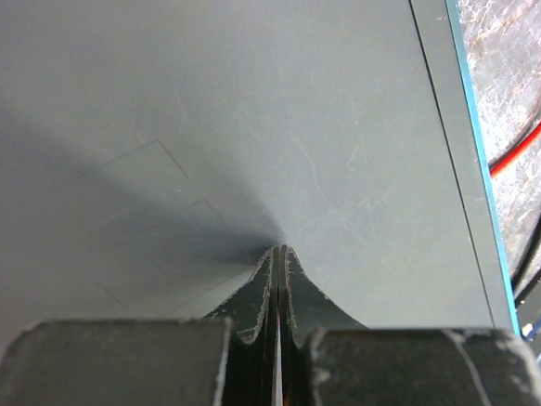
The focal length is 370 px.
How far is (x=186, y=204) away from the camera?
130 millimetres

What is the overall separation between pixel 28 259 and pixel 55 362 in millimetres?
103

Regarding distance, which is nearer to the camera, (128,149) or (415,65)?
(128,149)

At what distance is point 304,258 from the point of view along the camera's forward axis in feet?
0.525

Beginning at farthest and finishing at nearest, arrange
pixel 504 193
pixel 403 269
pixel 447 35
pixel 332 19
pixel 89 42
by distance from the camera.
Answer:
1. pixel 504 193
2. pixel 403 269
3. pixel 447 35
4. pixel 332 19
5. pixel 89 42

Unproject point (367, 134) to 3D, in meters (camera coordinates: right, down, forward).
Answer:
(0.039, -0.028, 0.148)

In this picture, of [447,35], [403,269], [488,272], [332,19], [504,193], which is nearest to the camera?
[332,19]

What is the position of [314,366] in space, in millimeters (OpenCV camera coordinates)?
(4, 15, 32)

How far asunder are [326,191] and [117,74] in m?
0.087

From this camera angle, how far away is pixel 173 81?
113 mm

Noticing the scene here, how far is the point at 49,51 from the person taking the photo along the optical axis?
9.9cm

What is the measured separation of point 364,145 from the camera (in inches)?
5.87

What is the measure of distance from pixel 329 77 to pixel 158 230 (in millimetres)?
83

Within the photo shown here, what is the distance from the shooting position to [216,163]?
5.06 inches

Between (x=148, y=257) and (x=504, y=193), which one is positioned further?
(x=504, y=193)

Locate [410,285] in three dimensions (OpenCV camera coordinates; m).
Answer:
(0.077, 0.045, 0.195)

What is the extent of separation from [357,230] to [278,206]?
43mm

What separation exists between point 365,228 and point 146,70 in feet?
0.364

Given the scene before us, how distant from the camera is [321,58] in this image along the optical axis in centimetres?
12.8

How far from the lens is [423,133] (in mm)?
159

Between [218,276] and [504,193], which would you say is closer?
[218,276]

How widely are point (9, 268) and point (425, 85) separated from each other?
0.166 meters

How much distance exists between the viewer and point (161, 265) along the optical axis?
135 millimetres
